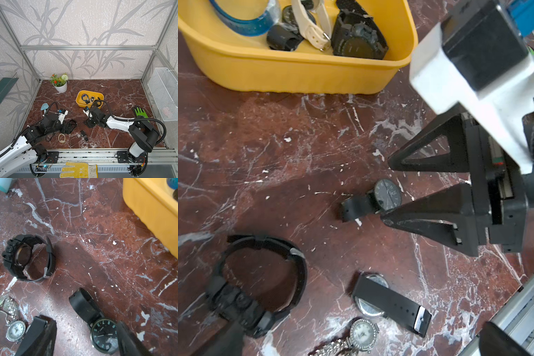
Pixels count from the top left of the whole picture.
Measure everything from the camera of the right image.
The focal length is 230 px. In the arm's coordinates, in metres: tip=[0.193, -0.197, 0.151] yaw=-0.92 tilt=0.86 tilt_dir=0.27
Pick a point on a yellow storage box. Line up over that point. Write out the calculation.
Yellow storage box: pixel (283, 71)
Spot straight below the gripper: (304, 305)
Gap right in the picture ≈ -0.042 m
Gap up in the picture ≈ 0.201 m
Picture right, in the arm's axes = (cos(yaw), sin(yaw)) = (cos(-0.92), sin(-0.92)) = (0.606, -0.796)
Picture up, in the arm's axes = (-sin(yaw), cos(yaw)) = (0.796, 0.606)
Move = gap right × picture right + gap up × picture up = -0.042 × (0.606, -0.796) + 0.201 × (0.796, 0.606) = (0.135, 0.155) m
Target = tip + move = (0.193, -0.197) + (0.135, 0.155) = (0.328, -0.042) m
Length of the move = √(0.135² + 0.155²) = 0.206 m
Lined up before the move (within 0.02 m)? 0.206 ≥ 0.02, so no
